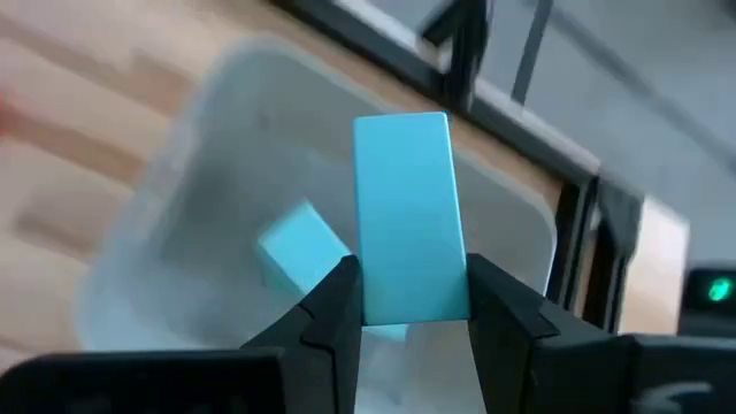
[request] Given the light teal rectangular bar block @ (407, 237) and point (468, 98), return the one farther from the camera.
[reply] Point (468, 98)
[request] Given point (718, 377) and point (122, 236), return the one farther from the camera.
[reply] Point (122, 236)
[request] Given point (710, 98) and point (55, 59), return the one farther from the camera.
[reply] Point (710, 98)
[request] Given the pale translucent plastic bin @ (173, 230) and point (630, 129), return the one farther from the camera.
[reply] Point (630, 129)
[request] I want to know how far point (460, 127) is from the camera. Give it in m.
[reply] 0.300 m
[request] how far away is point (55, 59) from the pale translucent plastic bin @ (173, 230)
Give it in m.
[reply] 0.109 m
